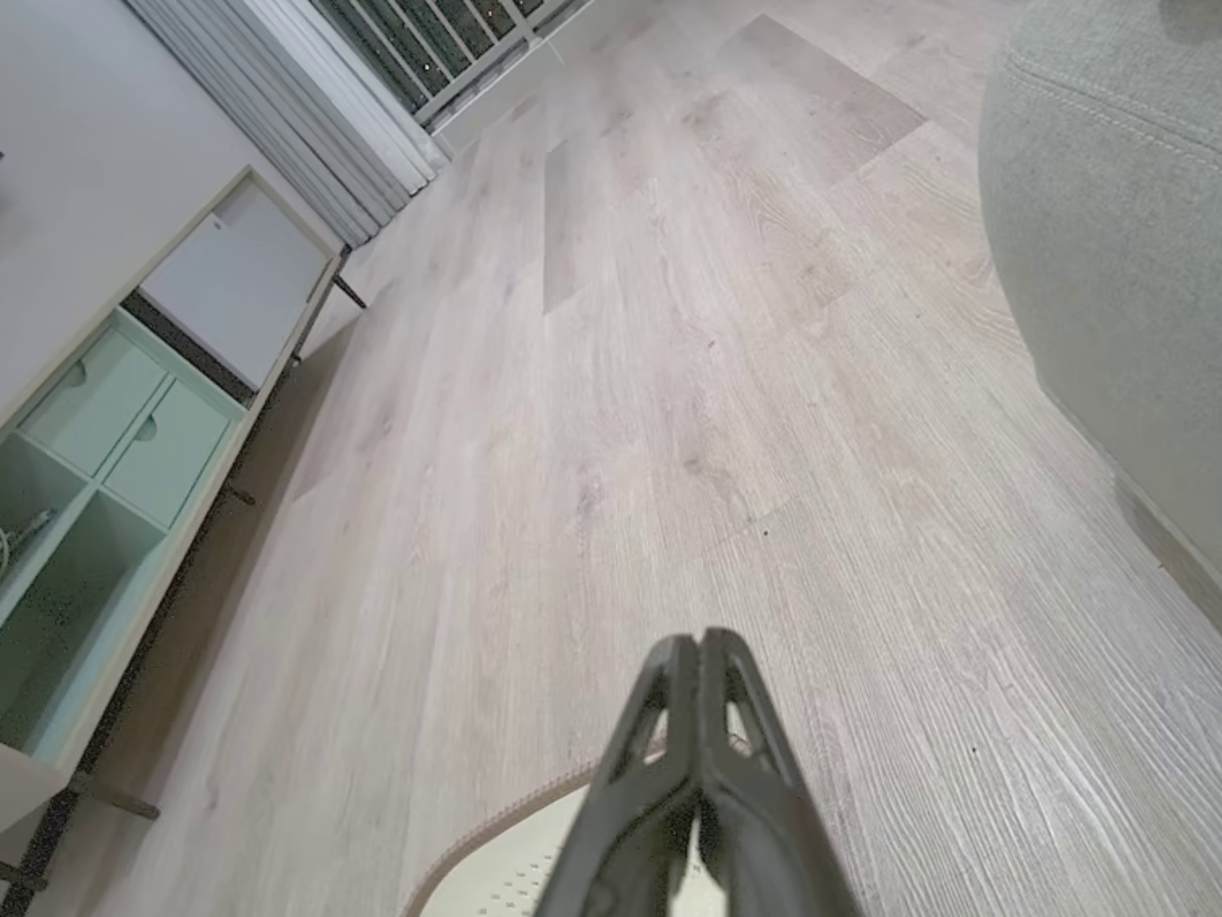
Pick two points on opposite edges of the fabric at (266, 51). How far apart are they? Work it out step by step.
Actual span ≈ 54.9 cm
Edges: (215, 99), (313, 10)
Span in the image = √((313 − 215)² + (99 − 10)²) = 132 px
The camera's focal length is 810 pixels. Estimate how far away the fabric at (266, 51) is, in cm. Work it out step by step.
Distance from the camera = focal length × actual span ÷ span in the image = 810 × 54.9 ÷ 132 = 336.9 cm
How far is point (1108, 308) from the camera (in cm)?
33.0
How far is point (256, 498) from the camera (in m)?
2.018
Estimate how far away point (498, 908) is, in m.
0.574
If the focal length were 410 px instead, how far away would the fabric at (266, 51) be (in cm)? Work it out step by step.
Distance from the camera = focal length × actual span ÷ span in the image = 410 × 54.9 ÷ 132 = 170.5 cm
